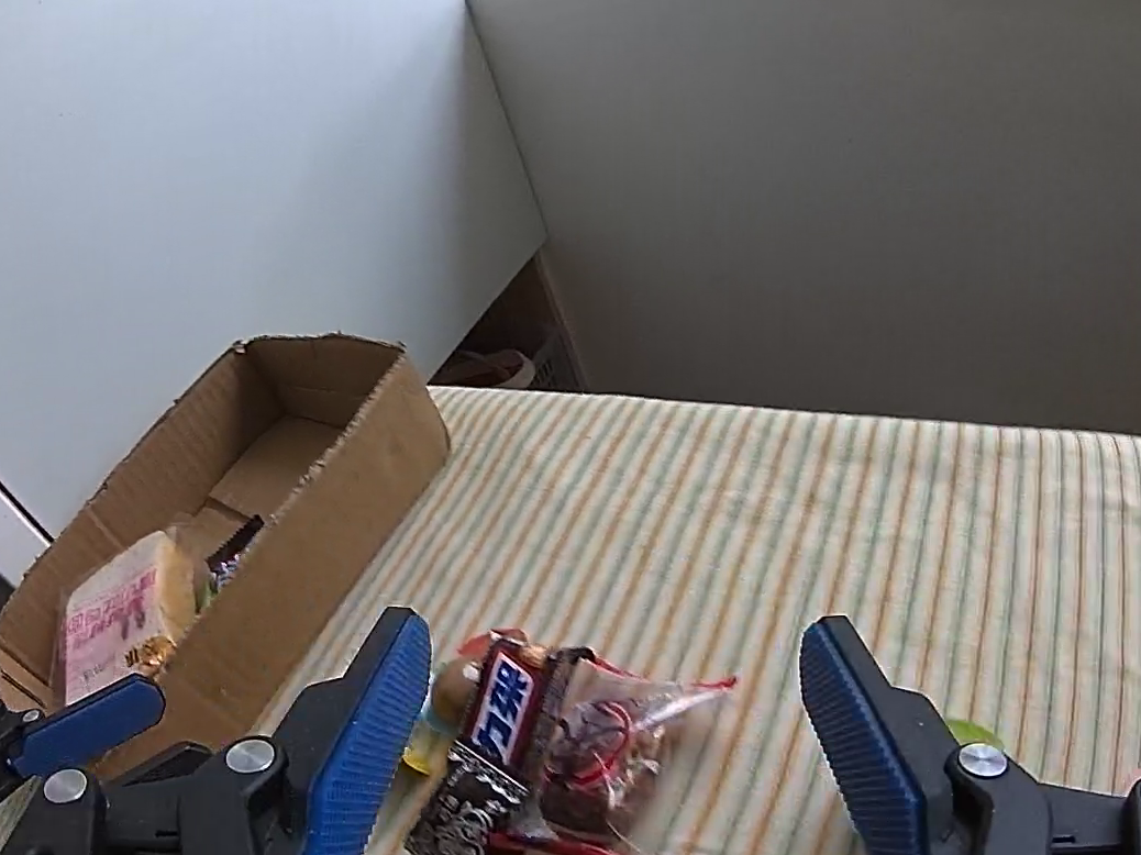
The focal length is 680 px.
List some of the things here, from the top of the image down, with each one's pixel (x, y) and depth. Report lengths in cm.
pink bread package: [131, 615]; 24.2 cm
Snickers candy bar: [502, 724]; 20.3 cm

